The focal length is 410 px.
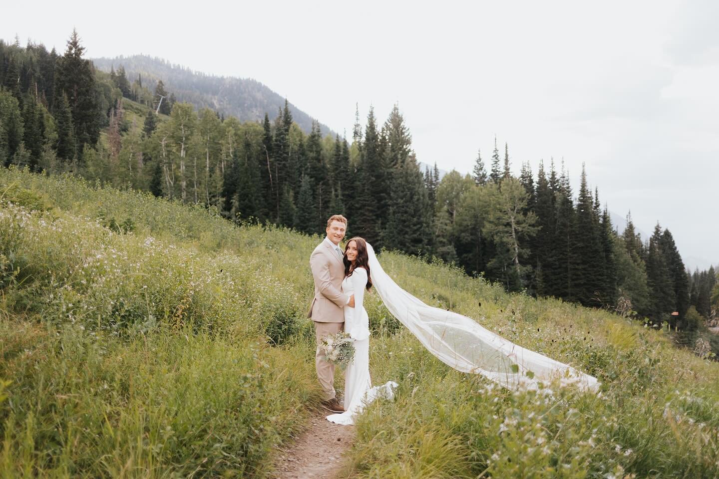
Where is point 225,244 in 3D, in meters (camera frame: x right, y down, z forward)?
(-4.26, 0.15, 12.97)

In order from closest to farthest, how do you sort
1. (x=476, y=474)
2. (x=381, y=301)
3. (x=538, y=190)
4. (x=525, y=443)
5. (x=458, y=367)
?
(x=525, y=443)
(x=476, y=474)
(x=458, y=367)
(x=381, y=301)
(x=538, y=190)

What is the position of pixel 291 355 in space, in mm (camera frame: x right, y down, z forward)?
(-1042, 1781, 6270)

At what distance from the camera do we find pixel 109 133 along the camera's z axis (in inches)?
2899

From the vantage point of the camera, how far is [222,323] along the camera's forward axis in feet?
19.1

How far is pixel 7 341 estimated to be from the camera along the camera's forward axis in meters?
3.63

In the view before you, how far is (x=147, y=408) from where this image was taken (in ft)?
10.8

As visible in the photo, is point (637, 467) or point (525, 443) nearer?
point (525, 443)

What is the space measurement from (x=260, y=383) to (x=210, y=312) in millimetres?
2248

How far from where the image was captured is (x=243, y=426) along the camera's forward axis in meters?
3.52

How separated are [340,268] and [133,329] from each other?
2615 mm

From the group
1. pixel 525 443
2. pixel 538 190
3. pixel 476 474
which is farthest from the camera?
pixel 538 190

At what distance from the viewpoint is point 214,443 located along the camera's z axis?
127 inches

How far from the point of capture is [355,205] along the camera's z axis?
55.6m

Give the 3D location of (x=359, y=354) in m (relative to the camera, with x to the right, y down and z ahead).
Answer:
(0.00, 1.54, 5.47)

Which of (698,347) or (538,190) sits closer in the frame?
(698,347)

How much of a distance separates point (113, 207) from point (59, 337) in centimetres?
944

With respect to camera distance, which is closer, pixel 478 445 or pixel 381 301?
pixel 478 445

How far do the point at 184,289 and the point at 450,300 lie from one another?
1002 cm

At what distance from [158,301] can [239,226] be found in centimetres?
1336

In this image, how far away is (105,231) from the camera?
7.89m

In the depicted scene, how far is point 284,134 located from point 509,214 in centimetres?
3484

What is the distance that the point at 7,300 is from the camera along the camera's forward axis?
4469 millimetres
